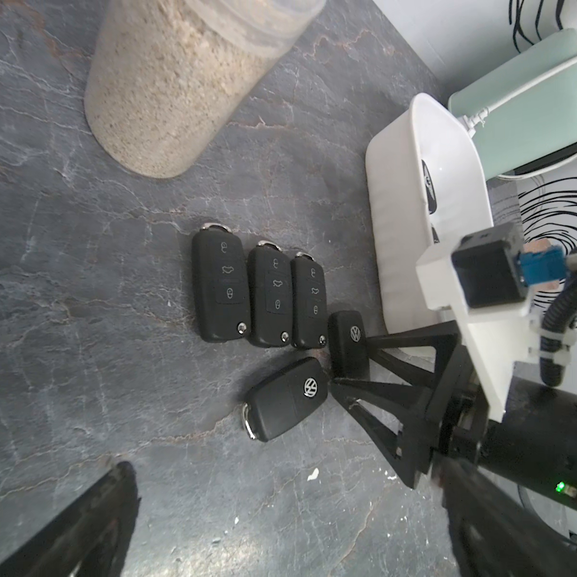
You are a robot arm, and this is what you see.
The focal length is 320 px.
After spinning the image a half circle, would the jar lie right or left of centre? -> right
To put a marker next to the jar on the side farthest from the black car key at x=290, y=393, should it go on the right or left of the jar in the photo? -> left
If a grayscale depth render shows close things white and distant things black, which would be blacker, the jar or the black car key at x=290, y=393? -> the black car key
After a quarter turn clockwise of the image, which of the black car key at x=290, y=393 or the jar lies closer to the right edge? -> the jar
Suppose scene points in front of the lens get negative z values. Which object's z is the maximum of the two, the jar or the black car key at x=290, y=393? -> the jar
